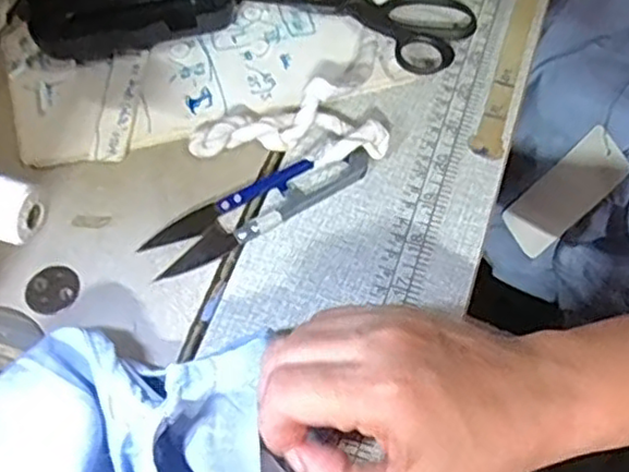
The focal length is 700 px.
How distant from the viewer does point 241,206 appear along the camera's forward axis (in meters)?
0.36

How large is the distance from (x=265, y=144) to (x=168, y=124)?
5.4cm

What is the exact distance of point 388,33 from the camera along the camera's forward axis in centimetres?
39.9

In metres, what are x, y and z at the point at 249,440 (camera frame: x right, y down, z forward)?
(-0.024, 0.076, 0.259)

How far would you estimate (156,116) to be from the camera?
38.6cm

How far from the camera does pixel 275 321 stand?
330 millimetres

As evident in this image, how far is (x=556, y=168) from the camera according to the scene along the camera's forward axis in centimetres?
55.6

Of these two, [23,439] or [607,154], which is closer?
[23,439]

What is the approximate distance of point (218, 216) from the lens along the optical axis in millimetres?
355

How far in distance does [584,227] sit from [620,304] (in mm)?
74

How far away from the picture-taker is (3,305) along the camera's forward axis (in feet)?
1.11

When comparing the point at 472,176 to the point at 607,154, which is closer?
the point at 472,176

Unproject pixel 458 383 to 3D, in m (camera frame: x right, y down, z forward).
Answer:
(0.050, 0.052, 0.241)

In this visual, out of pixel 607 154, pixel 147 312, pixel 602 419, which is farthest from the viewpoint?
pixel 607 154

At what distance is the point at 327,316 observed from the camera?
27.7 centimetres

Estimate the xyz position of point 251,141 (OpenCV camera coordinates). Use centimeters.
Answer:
(-3.2, -4.9, 36.8)

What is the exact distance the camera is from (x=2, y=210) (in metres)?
0.21

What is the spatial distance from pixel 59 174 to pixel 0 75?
0.08 metres

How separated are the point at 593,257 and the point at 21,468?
0.44 m

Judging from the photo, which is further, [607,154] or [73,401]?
[607,154]

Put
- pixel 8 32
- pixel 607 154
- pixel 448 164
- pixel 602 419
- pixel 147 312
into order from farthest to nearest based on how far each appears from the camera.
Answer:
pixel 607 154
pixel 8 32
pixel 448 164
pixel 147 312
pixel 602 419

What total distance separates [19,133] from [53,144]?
21 mm

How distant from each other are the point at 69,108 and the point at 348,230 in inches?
6.49
